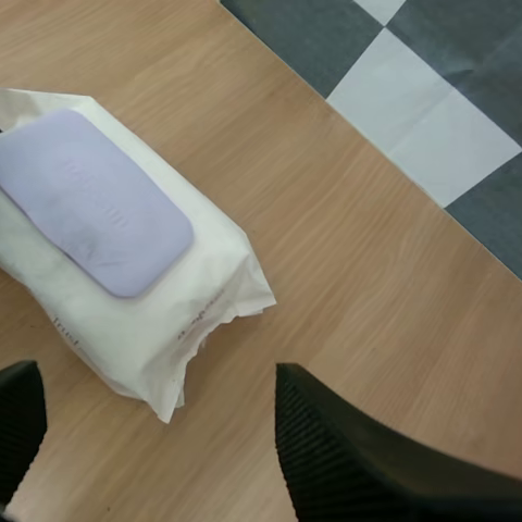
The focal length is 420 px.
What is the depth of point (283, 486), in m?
0.276
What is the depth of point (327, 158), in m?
0.391
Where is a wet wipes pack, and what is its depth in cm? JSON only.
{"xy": [210, 277], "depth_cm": 24.5}
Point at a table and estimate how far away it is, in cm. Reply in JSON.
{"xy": [368, 295], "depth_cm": 34.9}
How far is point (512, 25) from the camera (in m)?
0.311
